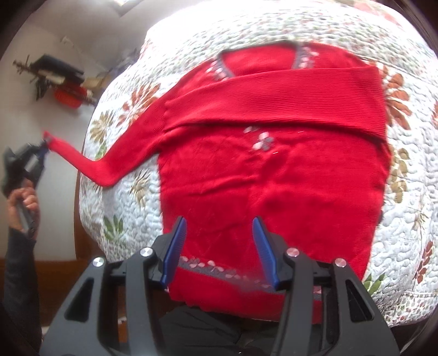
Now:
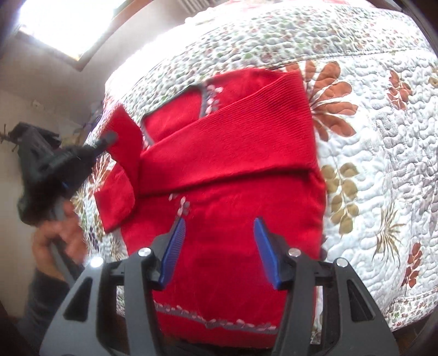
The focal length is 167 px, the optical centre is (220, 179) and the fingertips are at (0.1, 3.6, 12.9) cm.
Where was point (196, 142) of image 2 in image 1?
[288, 87]
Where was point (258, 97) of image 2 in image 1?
[348, 72]
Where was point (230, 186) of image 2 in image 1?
[320, 132]
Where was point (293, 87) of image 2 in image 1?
[375, 77]
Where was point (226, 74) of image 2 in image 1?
[322, 45]
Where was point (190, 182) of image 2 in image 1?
[280, 118]
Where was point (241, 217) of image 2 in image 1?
[326, 163]
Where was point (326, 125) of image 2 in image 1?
[392, 115]
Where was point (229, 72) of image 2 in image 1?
[324, 44]
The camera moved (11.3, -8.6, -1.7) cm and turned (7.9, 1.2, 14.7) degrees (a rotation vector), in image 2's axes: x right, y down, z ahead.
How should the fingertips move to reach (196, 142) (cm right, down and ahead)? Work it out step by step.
Match in image 1: (288, 87)
Lens distortion: too large to triangulate
Depth ≈ 27.5 cm
Right of the camera = (x - centre x) · depth / focal length = (196 - 220) · 27.5 / 167 = -4.0 cm
Down from the camera = (y - centre y) · depth / focal length = (142 - 179) · 27.5 / 167 = -6.1 cm
From the fingertips = (right, down, depth) - fingertips = (-4.0, -6.1, 27.5) - (0.1, 3.6, 12.9) = (-4.1, -9.7, 14.6) cm
Between the fingers? no
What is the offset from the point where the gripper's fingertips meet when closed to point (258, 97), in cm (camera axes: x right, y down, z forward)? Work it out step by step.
Match in image 1: (348, 72)
Lens distortion: too large to triangulate
Depth ≈ 22.8 cm
Right of the camera ≈ 5.7 cm
Down from the camera ≈ -12.5 cm
From the fingertips = (right, down, depth) - fingertips = (5.7, -12.5, 22.8) - (0.1, 3.6, 12.9) = (5.6, -16.1, 9.9) cm
Between the fingers? no
